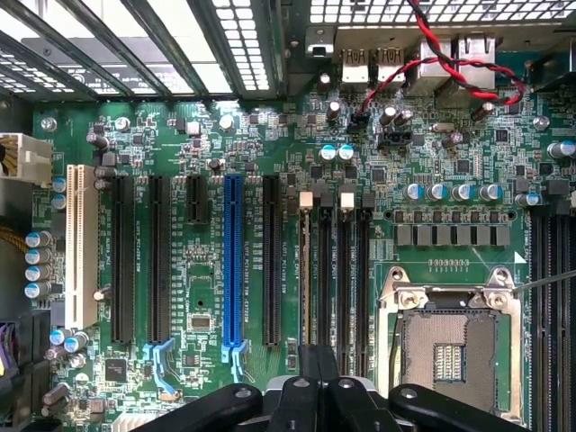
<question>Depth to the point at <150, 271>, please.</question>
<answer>19.0 cm</answer>
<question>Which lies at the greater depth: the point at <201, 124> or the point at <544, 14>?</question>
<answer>the point at <201, 124></answer>
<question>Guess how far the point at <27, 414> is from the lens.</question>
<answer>18.2 cm</answer>
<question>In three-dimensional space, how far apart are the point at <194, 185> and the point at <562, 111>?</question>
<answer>20.2 cm</answer>
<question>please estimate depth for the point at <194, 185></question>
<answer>18.7 cm</answer>
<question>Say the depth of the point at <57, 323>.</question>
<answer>19.5 cm</answer>
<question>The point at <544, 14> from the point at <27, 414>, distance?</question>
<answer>31.1 cm</answer>
